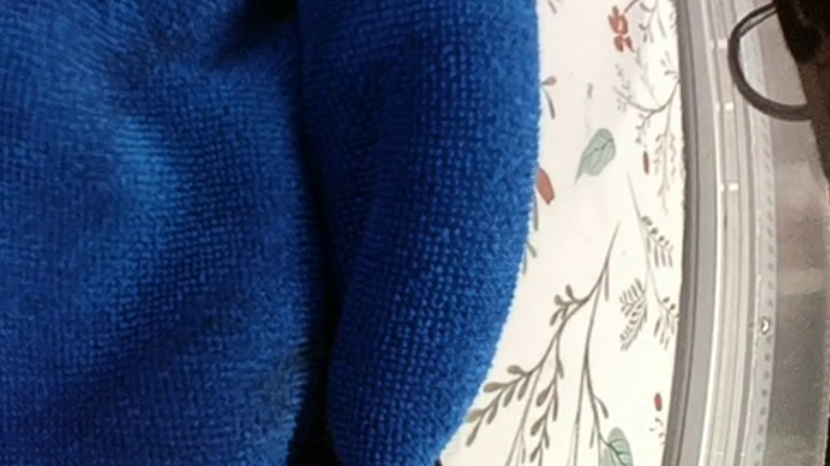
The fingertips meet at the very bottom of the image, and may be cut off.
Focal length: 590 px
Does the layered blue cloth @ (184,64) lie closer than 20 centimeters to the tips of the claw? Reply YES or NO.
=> YES
